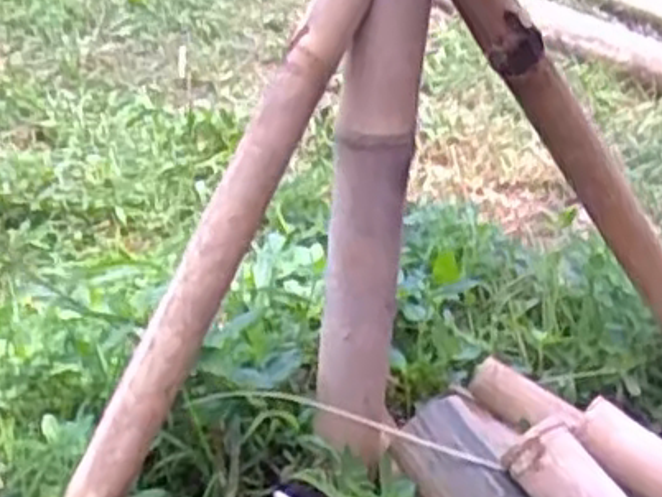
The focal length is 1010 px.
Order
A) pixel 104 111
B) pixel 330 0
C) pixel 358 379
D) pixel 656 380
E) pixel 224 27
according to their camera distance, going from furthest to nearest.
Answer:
pixel 224 27 → pixel 104 111 → pixel 656 380 → pixel 358 379 → pixel 330 0

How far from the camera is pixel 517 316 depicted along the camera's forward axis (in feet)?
3.39

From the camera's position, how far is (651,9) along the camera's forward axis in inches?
75.19

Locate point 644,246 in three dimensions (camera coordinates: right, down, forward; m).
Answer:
(0.268, -0.002, 0.863)

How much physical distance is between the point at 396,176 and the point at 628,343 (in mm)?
347

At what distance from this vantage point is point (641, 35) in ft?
5.90

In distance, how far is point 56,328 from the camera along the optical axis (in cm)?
80.6

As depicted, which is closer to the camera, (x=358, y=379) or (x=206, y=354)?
(x=206, y=354)

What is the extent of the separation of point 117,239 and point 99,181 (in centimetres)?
9.8

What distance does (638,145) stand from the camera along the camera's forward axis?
1.48 meters

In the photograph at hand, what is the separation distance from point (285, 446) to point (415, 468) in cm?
11.5

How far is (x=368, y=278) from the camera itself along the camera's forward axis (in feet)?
2.51

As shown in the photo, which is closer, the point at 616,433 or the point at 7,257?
the point at 616,433

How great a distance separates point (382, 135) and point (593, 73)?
41.46 inches

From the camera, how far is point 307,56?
64.5 centimetres

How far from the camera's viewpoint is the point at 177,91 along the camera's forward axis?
4.760ft

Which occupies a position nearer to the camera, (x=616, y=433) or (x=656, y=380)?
(x=616, y=433)

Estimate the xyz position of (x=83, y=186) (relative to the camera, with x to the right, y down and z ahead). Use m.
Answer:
(-0.278, -0.069, 1.139)

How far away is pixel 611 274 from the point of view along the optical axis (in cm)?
95.8

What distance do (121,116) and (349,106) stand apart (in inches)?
28.89

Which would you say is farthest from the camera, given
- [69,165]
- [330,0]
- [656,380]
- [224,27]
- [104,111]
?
[224,27]

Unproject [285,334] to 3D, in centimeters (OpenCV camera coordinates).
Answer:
(-4.0, 7.6, 89.4)

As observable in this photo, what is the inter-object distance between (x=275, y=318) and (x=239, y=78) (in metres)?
0.73
